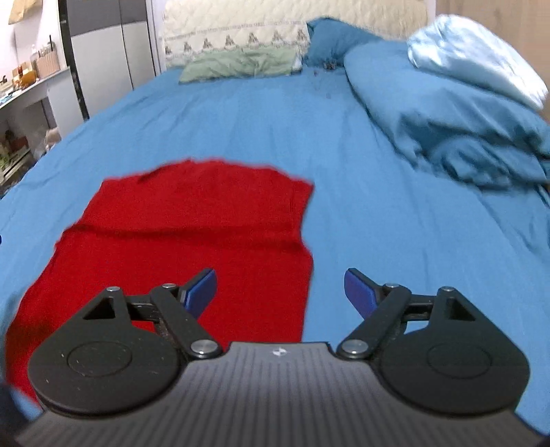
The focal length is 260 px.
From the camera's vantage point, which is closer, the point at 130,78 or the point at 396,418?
the point at 396,418

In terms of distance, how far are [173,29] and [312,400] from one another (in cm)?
196.5

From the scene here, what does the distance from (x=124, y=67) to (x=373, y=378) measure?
2011 millimetres

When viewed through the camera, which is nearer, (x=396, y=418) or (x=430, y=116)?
(x=396, y=418)

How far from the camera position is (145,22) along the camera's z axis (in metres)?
1.335

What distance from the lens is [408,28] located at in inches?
46.87

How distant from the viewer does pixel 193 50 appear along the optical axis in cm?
135.5

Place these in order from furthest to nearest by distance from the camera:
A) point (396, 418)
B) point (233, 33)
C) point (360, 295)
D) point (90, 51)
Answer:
point (233, 33)
point (90, 51)
point (360, 295)
point (396, 418)

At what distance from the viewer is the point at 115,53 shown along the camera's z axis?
3.893ft

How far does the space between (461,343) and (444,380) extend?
17mm

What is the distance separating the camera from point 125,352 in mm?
50

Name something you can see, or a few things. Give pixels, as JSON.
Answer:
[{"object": "pale blue blanket", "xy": [474, 55]}, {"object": "garment", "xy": [193, 234]}]

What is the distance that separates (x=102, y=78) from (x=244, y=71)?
92.0 cm

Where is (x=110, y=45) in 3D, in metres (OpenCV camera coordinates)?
(-1.112, -1.152, 1.111)

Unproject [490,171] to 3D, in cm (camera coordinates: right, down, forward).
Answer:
(45.1, -10.7, 40.5)

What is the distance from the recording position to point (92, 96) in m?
1.073

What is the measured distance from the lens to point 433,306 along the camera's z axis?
0.077 metres

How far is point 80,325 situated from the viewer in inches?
2.19
